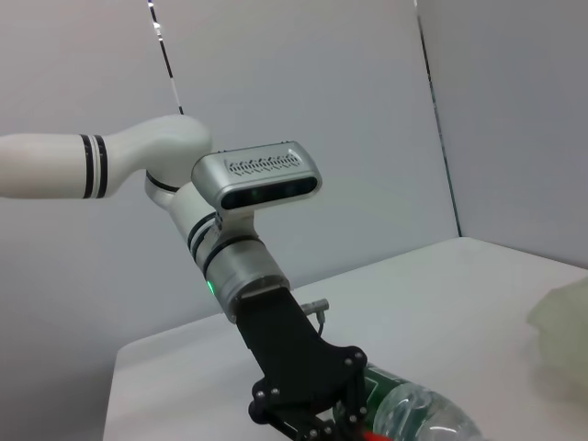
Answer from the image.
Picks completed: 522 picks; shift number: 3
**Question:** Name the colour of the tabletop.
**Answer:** White

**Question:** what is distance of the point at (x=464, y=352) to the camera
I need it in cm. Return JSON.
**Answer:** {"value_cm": 56.4}

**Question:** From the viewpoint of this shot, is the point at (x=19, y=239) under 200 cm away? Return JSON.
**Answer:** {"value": true}

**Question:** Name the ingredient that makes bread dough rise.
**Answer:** Yeast

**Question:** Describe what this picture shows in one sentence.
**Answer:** A robot arm with a camera mounted on it reaches down with its gripper to a green and clear object on a table, with plain panels behind.

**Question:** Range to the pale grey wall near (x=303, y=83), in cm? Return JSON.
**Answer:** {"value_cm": 85.8}

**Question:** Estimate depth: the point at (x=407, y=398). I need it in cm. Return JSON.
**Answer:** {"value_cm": 39.2}

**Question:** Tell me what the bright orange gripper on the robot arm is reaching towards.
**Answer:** The gripper is black, not orange; it's at a green and clear object.

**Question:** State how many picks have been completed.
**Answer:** 522 picks

